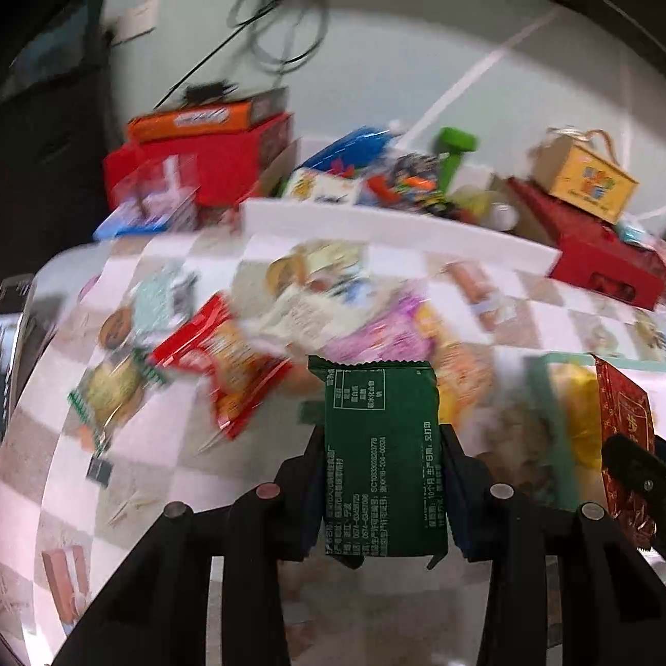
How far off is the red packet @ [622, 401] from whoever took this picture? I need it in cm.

Roughly 15 cm.

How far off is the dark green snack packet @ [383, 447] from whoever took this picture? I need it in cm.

Roughly 10 cm.

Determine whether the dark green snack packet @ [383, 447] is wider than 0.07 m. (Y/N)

N.

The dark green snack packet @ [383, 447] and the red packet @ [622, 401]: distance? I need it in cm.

Roughly 15 cm.

